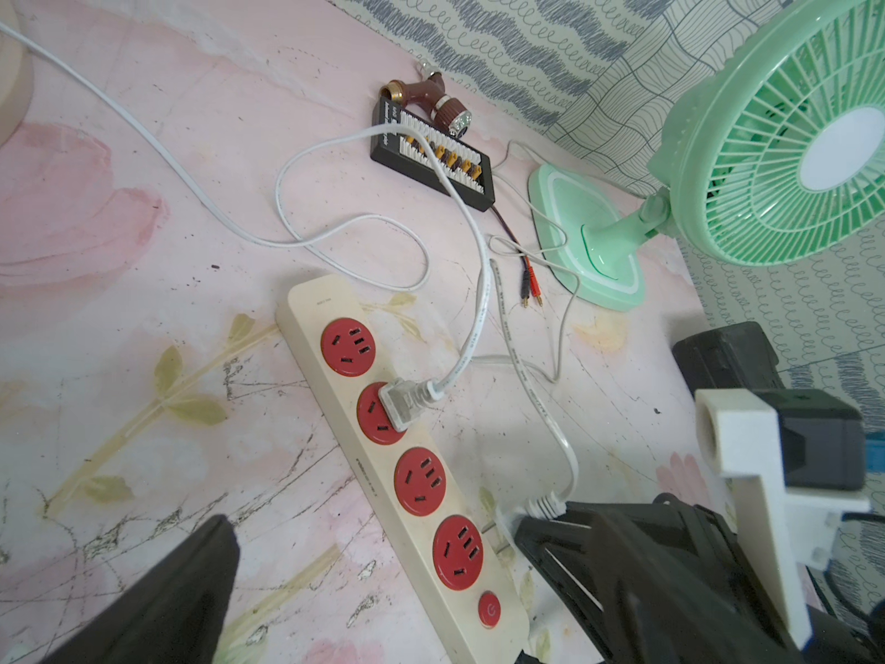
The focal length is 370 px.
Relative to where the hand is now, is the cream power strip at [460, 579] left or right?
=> Right.
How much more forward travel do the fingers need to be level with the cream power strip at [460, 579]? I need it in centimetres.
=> 7.0 cm.
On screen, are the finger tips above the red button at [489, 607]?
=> Yep.
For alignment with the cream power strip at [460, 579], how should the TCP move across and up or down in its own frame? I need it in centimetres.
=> 2.7 cm to the right and 13.7 cm down.
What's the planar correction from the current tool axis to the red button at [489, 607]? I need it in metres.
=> 0.045 m to the right and 0.156 m down.
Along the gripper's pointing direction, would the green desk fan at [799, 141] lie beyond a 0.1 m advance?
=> Yep.
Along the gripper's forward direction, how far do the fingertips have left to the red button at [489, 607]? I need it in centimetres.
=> 6.5 cm.
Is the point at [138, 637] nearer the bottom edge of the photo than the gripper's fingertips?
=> Yep.
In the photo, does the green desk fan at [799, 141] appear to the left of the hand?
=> Nope.
